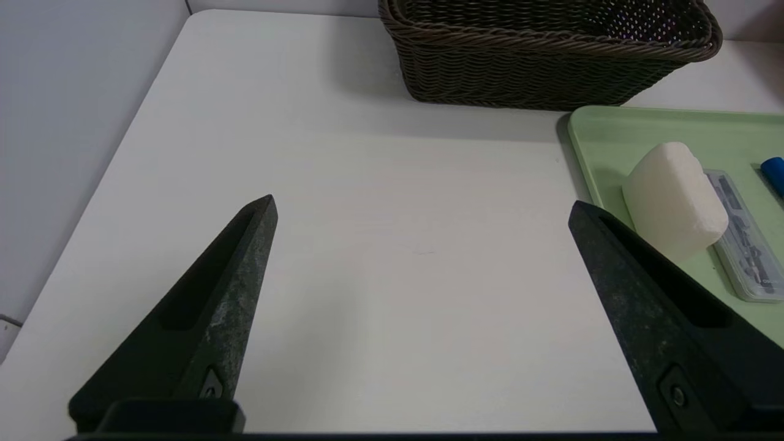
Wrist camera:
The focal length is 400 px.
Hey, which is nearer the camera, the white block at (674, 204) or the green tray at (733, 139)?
the white block
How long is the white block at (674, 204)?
8.5 cm
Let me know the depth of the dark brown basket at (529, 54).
32.9 cm
